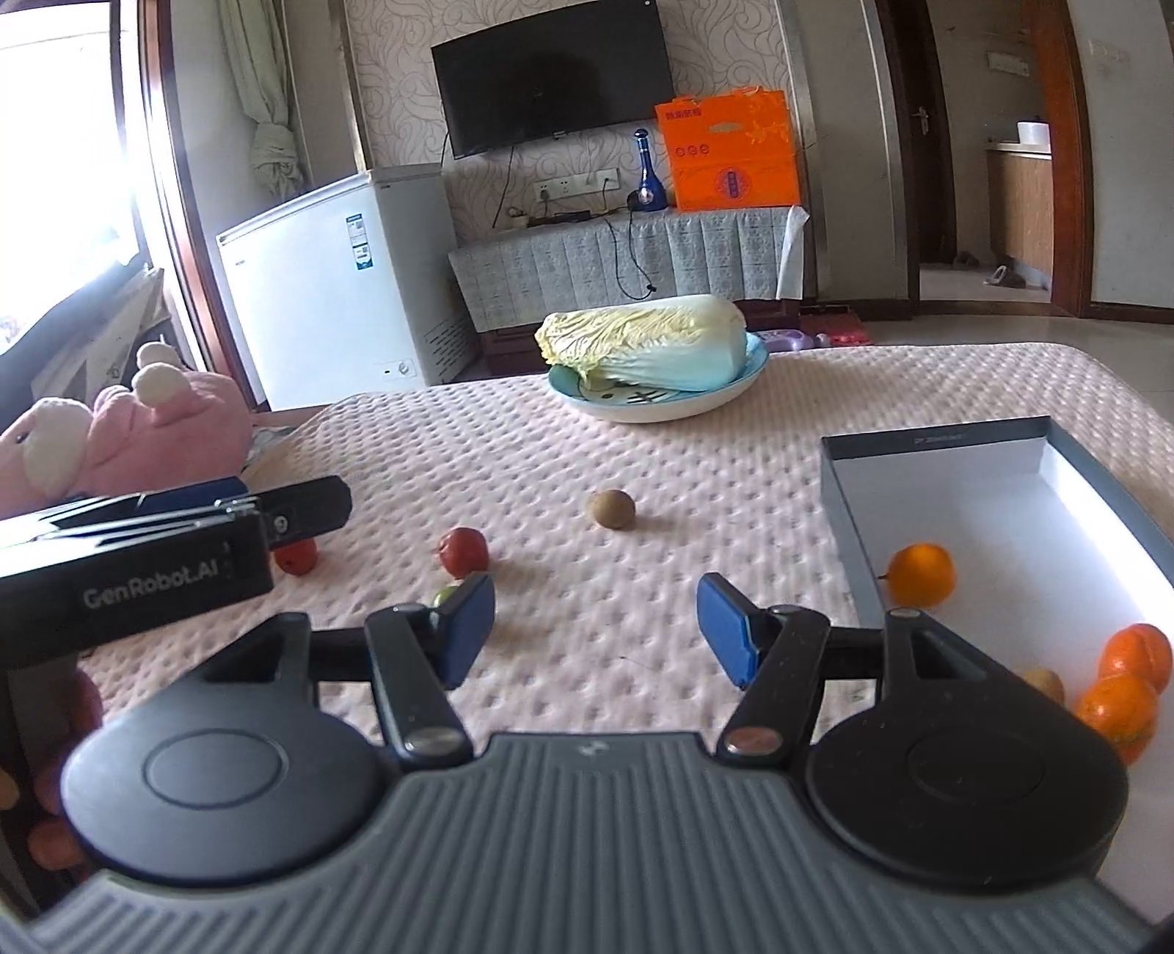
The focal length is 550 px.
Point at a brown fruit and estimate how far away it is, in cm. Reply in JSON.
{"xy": [610, 507], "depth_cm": 32.7}
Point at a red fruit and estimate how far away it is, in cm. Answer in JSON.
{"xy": [464, 551], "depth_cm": 30.4}
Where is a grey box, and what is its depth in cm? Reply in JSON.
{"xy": [938, 439], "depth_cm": 28.6}
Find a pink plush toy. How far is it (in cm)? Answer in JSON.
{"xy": [147, 434], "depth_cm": 39.6}
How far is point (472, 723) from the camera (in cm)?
22.0
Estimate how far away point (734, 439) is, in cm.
40.4
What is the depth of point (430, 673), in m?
0.07
